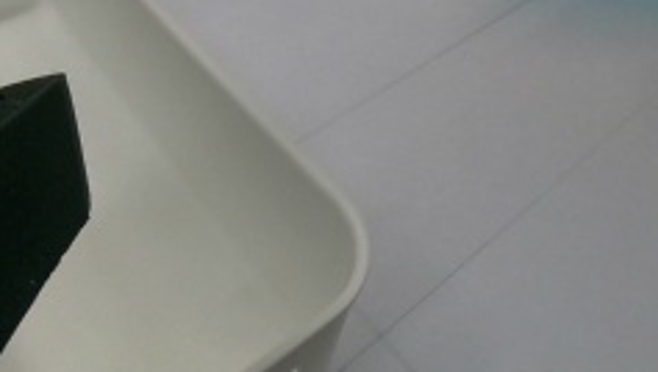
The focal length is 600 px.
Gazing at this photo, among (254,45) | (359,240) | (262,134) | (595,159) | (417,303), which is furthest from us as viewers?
(254,45)

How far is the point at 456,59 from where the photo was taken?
0.32m

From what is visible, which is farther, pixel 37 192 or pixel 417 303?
pixel 417 303

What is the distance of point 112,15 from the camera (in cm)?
23.4

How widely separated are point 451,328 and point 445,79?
13.5 centimetres

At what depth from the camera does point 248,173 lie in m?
0.19

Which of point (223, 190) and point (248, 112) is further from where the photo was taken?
point (223, 190)

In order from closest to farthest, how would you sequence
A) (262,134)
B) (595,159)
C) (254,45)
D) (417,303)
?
(262,134) → (417,303) → (595,159) → (254,45)

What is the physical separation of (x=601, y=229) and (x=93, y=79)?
24.8cm

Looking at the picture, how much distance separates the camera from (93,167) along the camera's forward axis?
0.27 meters

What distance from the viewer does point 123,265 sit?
242 millimetres

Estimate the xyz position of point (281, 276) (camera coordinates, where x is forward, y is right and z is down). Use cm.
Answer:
(22.0, -1.7, 3.2)

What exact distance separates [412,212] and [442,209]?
14 millimetres

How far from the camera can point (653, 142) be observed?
293 mm

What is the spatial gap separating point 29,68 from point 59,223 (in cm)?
25.0

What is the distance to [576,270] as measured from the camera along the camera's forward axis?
25.1 centimetres

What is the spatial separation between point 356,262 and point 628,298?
0.16m

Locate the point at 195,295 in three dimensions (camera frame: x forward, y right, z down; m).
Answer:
(0.236, -0.051, 0.042)

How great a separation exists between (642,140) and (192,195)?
0.715ft

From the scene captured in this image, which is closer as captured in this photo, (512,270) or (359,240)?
(359,240)

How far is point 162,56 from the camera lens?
20.7cm

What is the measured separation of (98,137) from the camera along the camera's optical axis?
0.28m

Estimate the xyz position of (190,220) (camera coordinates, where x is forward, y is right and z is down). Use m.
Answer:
(0.254, -0.058, 0.014)
